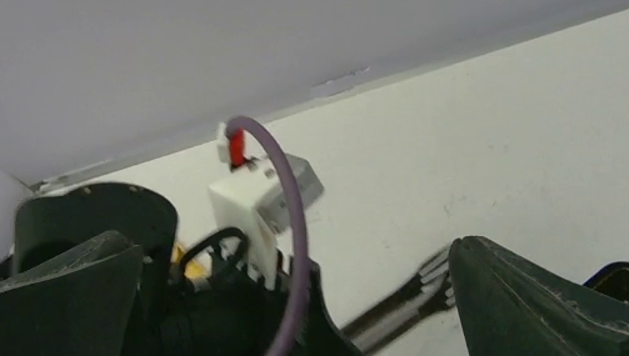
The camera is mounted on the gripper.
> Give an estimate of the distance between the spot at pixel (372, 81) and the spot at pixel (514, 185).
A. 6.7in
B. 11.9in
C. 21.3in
B
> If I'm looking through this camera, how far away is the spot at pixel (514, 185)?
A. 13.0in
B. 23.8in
B
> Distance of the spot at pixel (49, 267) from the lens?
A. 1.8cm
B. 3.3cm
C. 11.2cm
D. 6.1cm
C
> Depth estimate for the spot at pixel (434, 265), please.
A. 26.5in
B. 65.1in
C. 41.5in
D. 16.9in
D
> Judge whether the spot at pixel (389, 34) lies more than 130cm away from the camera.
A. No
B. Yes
A
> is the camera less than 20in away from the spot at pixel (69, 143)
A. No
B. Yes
A
